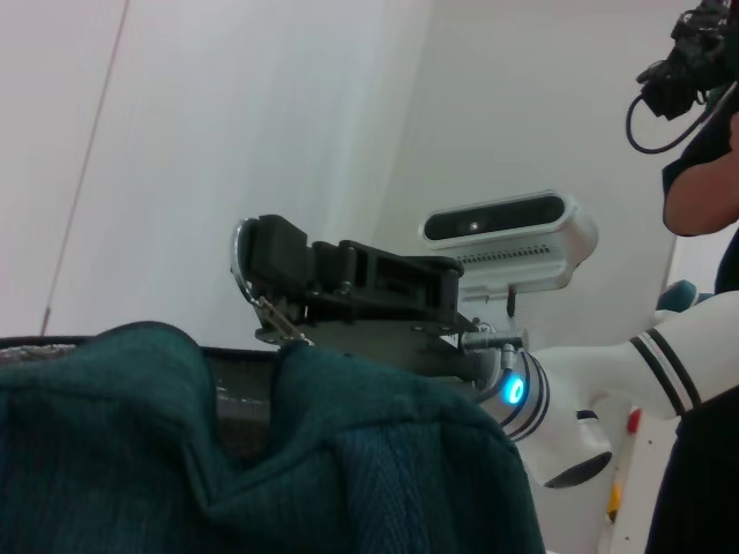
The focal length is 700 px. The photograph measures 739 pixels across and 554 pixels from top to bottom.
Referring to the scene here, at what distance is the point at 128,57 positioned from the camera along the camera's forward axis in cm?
61.3

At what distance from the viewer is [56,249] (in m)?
0.591

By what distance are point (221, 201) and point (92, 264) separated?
22.9 cm

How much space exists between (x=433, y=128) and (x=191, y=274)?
33.40 inches

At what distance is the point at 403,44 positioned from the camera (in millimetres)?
1384

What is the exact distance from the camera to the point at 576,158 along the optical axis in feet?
4.839

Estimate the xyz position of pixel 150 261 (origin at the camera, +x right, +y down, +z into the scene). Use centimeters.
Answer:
(-21.9, -1.9, 73.2)

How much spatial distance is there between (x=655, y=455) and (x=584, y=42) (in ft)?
2.955

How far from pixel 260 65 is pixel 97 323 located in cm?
37.0

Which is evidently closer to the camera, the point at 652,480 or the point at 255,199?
the point at 255,199

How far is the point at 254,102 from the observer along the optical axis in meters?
0.856

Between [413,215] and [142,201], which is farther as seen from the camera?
[413,215]

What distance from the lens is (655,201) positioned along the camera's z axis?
145.0cm

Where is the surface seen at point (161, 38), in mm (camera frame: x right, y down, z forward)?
(-184, -221, 649)

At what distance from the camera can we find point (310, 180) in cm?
109.9

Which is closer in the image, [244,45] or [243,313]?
[244,45]

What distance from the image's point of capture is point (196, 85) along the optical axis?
28.57 inches

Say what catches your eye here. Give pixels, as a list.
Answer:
- ring [240, 257]
- person [704, 139]
- bag [348, 463]
